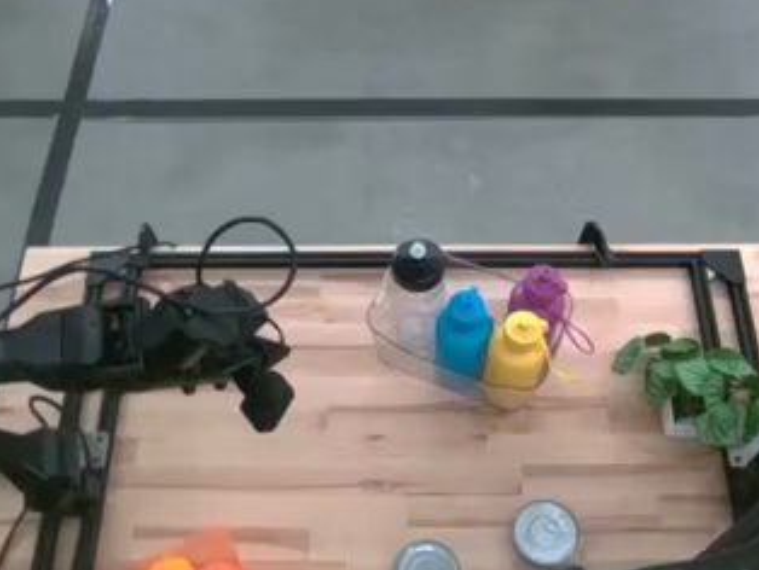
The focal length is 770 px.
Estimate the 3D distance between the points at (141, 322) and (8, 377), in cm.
12.8
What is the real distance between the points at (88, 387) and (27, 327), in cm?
7.5
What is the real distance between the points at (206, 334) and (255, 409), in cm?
13.2
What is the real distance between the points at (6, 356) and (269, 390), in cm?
24.3
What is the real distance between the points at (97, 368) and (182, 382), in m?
0.094
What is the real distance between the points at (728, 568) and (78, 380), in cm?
58.4
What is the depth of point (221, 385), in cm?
82.5
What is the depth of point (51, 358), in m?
0.680
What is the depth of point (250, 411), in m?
0.804
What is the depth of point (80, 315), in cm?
70.0
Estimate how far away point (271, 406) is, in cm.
78.7
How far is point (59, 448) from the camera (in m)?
0.913
